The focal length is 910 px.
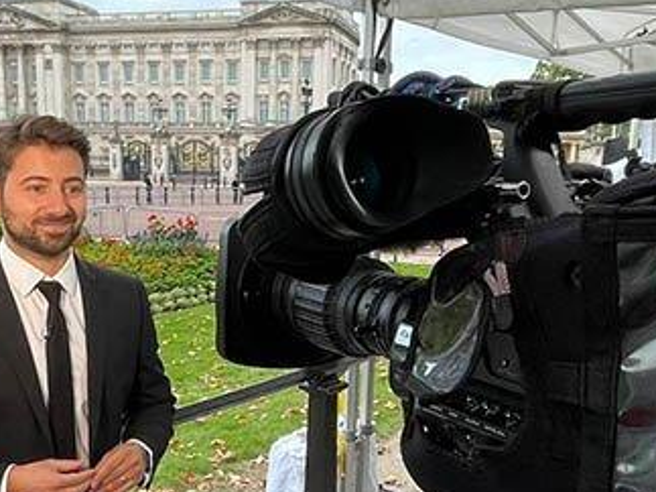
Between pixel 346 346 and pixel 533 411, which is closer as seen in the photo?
pixel 533 411

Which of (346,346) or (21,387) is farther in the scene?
(21,387)

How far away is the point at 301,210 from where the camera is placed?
112 cm

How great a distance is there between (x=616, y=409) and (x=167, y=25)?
2360 inches

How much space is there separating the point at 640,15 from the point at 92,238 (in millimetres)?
8487

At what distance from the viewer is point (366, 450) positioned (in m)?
4.56

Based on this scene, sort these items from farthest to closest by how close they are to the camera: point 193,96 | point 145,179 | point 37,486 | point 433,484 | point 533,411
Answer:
point 193,96 → point 145,179 → point 37,486 → point 433,484 → point 533,411

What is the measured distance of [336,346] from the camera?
4.68ft

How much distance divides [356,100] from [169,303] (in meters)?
10.6

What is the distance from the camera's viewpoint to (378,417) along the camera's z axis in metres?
7.45

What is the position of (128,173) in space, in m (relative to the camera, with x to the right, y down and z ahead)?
(-11.35, -3.92, 54.10)

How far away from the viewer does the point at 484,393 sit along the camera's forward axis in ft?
3.66

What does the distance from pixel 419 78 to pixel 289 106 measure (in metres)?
54.5

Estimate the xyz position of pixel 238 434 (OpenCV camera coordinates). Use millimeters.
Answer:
(-678, 1461, 6951)

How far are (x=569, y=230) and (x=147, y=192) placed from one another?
1346 inches

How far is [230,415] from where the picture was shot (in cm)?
742

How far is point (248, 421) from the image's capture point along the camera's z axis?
7306 millimetres

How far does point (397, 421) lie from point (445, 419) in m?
6.41

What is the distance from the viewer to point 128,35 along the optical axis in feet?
196

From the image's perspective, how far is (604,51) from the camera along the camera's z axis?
880 centimetres

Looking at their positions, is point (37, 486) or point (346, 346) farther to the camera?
point (37, 486)

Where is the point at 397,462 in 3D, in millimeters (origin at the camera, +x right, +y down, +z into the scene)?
(484, 1505, 6170)

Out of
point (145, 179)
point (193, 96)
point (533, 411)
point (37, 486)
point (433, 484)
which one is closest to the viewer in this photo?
point (533, 411)
